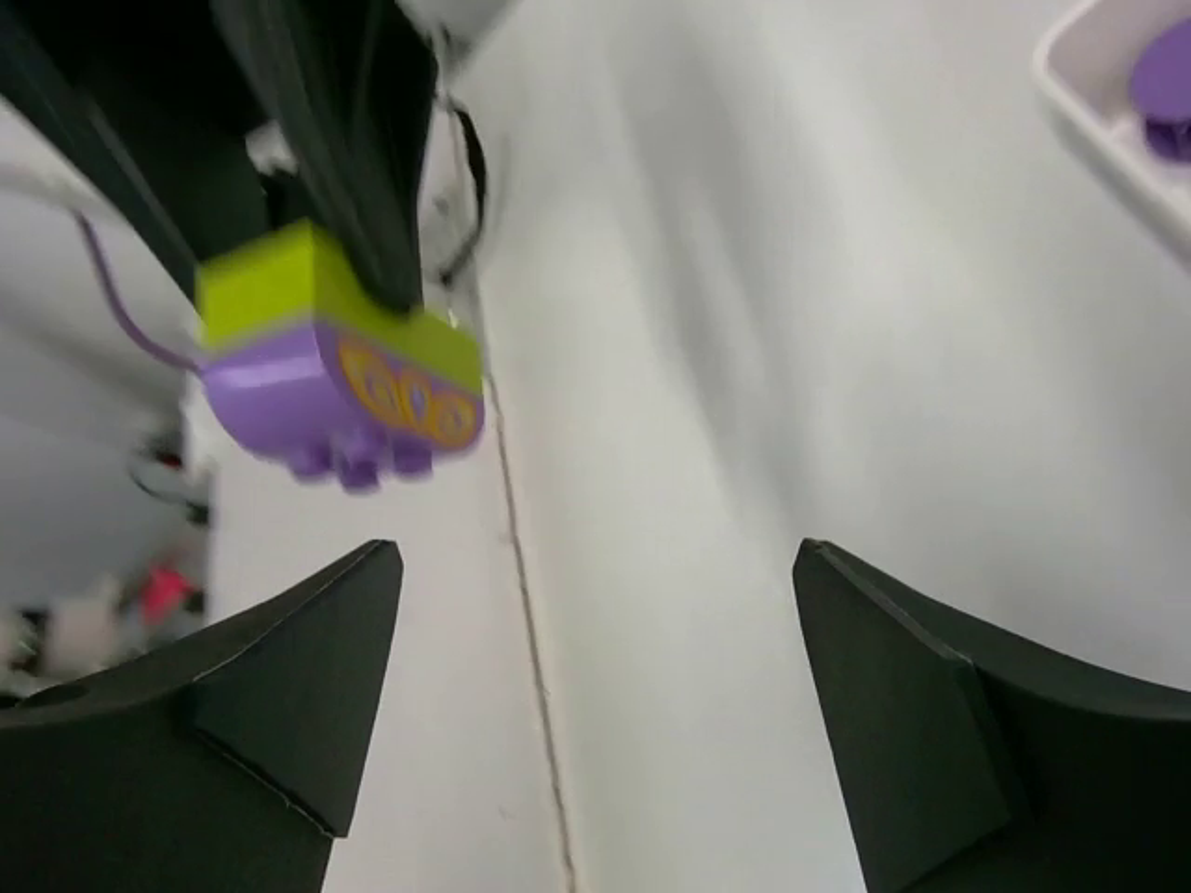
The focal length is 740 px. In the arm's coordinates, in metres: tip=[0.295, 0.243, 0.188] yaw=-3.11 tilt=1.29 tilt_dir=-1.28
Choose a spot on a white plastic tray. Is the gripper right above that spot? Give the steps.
White plastic tray: at (1085, 60)
Where the gripper would land: (941, 629)
Error right in the picture ≈ 0.096 m
Error up in the picture ≈ 0.189 m
Picture right, in the arm's axes = (cos(yaw), sin(yaw)) = (cos(-3.11), sin(-3.11)) = (-1.000, -0.032)
Picture up, in the arm's axes = (-sin(yaw), cos(yaw)) = (0.032, -1.000)
Move = error right × picture right + error up × picture up = 0.096 × (-1.000, -0.032) + 0.189 × (0.032, -1.000) = (-0.090, -0.192) m
Target = tip + move = (0.295, 0.243) + (-0.090, -0.192) = (0.205, 0.051) m
Length of the move = √((-0.090)² + (-0.192)²) = 0.212 m
Lined up (within 0.02 m)? 0.212 ≥ 0.02, so no
